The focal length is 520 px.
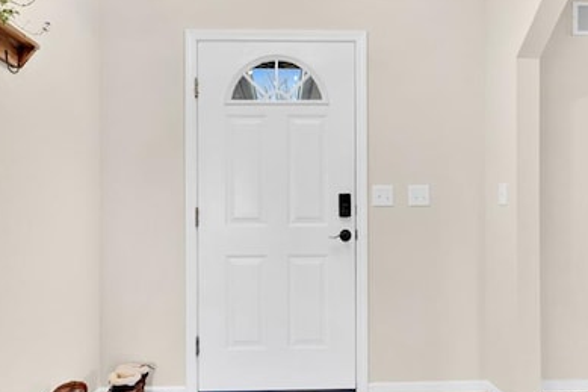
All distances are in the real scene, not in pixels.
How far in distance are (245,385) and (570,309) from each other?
1899 mm

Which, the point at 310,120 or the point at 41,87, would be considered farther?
the point at 310,120

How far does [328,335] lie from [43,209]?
1.57m

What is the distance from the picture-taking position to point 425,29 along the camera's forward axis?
9.77ft

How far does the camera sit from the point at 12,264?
1.95 meters

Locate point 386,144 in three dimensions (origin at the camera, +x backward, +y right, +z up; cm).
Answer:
(-293, 52, 28)

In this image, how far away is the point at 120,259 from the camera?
2.89 metres

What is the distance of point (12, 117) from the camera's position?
2000 millimetres

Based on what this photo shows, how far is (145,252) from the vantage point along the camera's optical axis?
9.50 feet

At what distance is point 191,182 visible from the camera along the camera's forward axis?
2910mm

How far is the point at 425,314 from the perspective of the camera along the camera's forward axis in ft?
9.43

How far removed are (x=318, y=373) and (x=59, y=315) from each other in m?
1.36

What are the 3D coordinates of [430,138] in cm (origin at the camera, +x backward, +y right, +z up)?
(-294, 76, 32)

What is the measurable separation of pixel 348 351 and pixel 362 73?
60.9 inches

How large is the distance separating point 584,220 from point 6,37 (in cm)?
291

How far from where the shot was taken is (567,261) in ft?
9.56

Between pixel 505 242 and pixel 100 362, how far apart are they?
7.40ft

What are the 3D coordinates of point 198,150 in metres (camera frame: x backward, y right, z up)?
(-2.94, -0.52, 0.24)

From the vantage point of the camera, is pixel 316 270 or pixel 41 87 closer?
pixel 41 87

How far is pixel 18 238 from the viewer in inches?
78.9

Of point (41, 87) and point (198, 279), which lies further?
point (198, 279)
